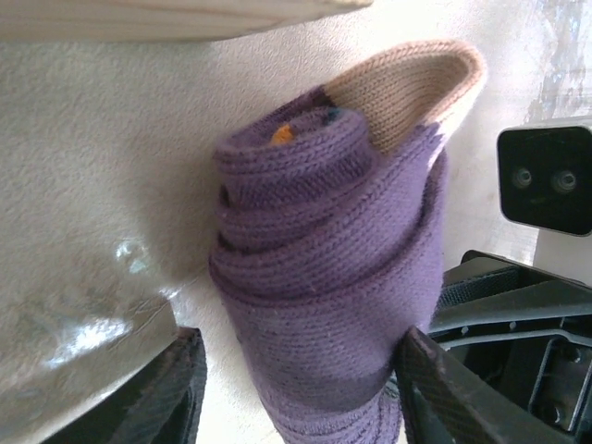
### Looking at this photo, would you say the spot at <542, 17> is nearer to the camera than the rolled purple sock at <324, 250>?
no

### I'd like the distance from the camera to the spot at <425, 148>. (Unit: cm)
about 6.7 centimetres

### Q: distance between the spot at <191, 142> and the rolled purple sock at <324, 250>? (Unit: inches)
about 1.8 inches

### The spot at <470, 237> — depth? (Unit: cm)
about 22.2 centimetres

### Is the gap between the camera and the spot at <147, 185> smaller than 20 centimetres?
yes

